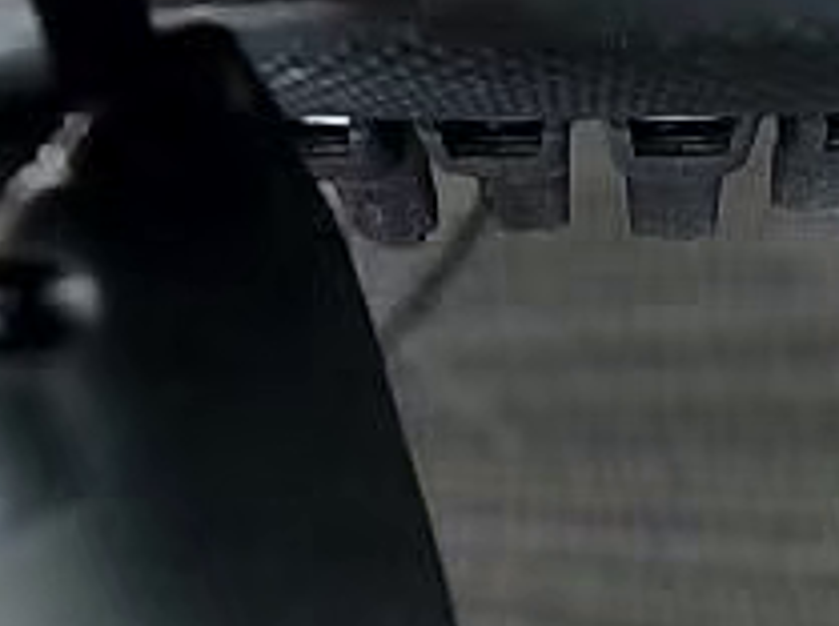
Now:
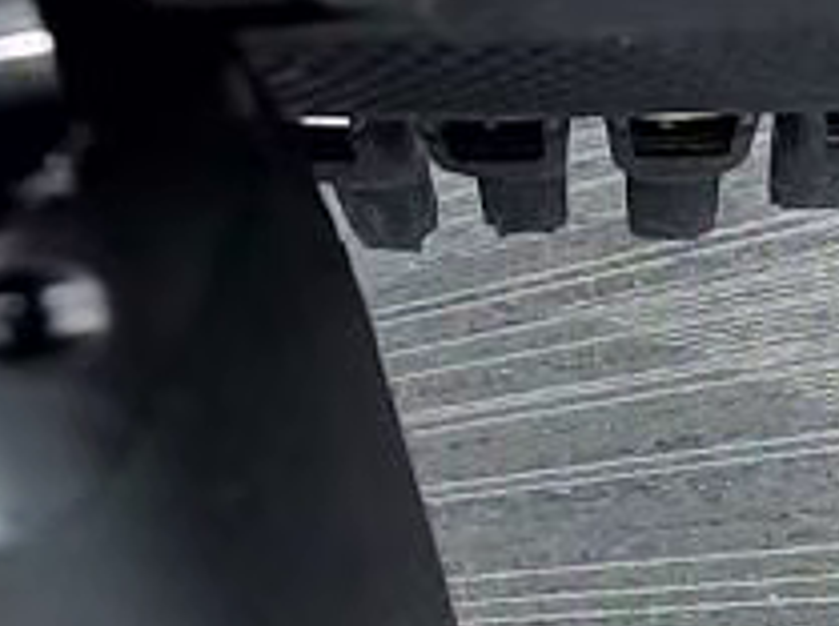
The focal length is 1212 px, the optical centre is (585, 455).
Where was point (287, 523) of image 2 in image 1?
on the gripper
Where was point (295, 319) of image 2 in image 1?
on the gripper
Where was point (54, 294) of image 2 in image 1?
on the gripper
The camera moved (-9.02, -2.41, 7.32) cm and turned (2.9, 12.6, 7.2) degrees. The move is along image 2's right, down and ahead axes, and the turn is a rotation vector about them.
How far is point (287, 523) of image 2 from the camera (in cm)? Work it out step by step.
In image 1: it moves with the camera, so can't triangulate
Depth ~ 7.2 cm
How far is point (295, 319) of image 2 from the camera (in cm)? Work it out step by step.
In image 1: it moves with the camera, so can't triangulate
Depth ~ 7.3 cm
